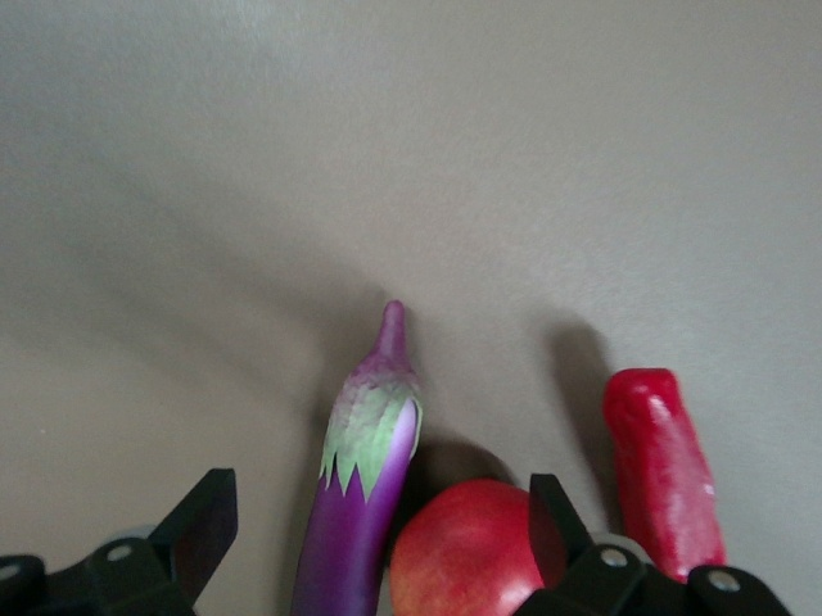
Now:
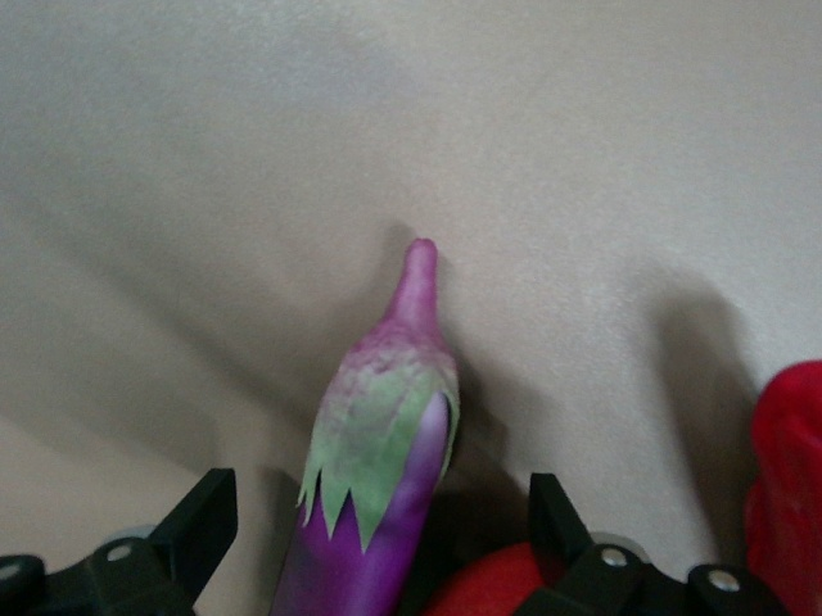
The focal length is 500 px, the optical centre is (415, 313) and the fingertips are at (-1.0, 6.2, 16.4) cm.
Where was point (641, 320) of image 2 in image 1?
[540, 343]
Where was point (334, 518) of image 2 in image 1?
[346, 482]
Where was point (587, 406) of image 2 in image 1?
[508, 400]
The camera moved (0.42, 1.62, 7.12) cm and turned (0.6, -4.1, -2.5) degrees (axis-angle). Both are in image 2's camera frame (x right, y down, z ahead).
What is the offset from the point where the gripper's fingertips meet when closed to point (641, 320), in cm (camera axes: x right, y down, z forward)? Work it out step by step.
Same point in image 1: (540, 343)
Lens distortion: small
With the camera's turn undone = (540, 343) rotated by (-0.6, 4.1, 2.5) degrees = (577, 355)
Disparity in x = 577 - 641 = -64 px
Pixels from centre = 577 - 415 = 162 px
Depth = (focal length * move right - pixels from centre * move ahead) / disparity = (500 * 0.42 - 162 * 7.12) / (-64) = (210 - 1153.44) / (-64) = -943.44 / (-64) = 14.7 cm
Right of the camera = (x - centre x) * depth / focal length = (641 - 415) * 14.7 / 500 = 6.6 cm
Down from the camera = (y - centre y) * depth / focal length = (320 - 313) * 14.7 / 500 = 0.2 cm
From the fingertips = (right, down, depth) - fingertips = (6.6, 0.2, 14.7) - (-1.0, 6.2, 16.4) = (7.6, -6.0, -1.7) cm
Between the fingers? no
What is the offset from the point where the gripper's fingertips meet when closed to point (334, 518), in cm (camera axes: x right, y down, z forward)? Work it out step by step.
Same point in image 1: (346, 482)
Lens distortion: small
With the camera's turn undone = (346, 482) rotated by (-0.6, 4.1, 2.5) degrees = (375, 484)
Disparity in x = 375 - 334 = 41 px
Pixels from centre = 375 - 415 = -40 px
Depth = (focal length * move right - pixels from centre * move ahead) / disparity = (500 * 0.42 - (-40) * 7.12) / 41 = (210 - (-284.8)) / 41 = 494.8 / 41 = 12.1 cm
Right of the camera = (x - centre x) * depth / focal length = (334 - 415) * 12.1 / 500 = -2.0 cm
Down from the camera = (y - centre y) * depth / focal length = (518 - 313) * 12.1 / 500 = 5.0 cm
From the fingertips = (right, down, depth) - fingertips = (-2.0, 5.0, 12.1) - (-1.0, 6.2, 16.4) = (-1.0, -1.2, -4.3) cm
Between the fingers? maybe
